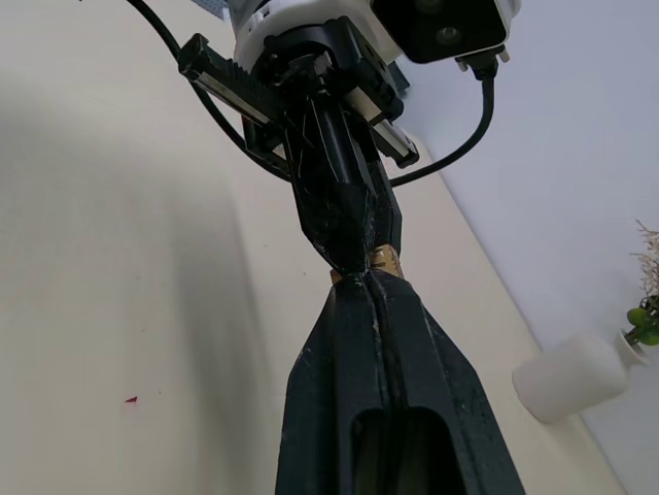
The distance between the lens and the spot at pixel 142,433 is 22 cm.
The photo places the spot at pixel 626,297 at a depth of 55 cm.
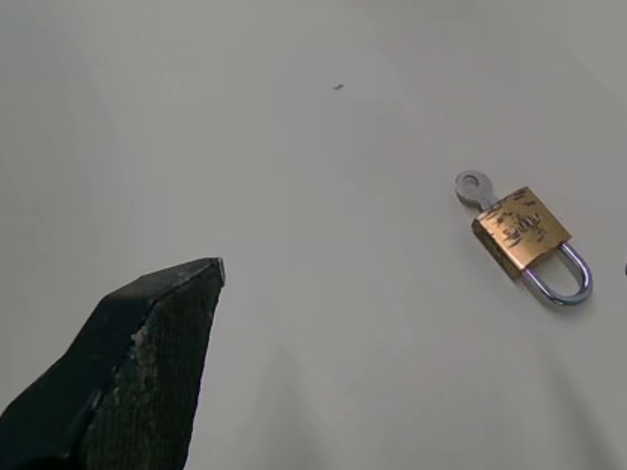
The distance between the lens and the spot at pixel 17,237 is 19 cm.
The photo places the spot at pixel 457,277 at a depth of 19 cm.
